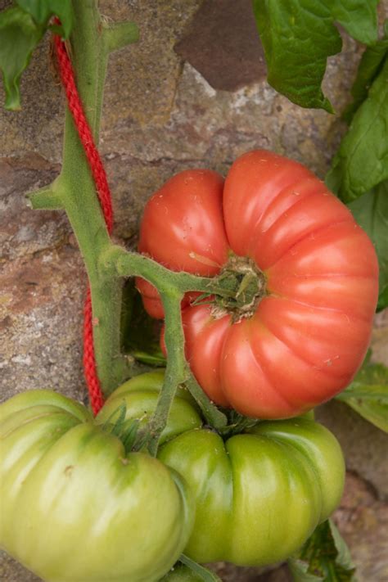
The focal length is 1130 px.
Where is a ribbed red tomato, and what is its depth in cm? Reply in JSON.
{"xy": [290, 268], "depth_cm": 44.6}
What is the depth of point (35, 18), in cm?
39.8
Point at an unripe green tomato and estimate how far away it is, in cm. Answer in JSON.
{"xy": [244, 477], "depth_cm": 44.6}
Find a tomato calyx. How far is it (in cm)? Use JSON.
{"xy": [239, 288], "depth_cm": 45.3}
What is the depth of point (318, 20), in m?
0.430
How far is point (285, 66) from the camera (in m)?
0.445
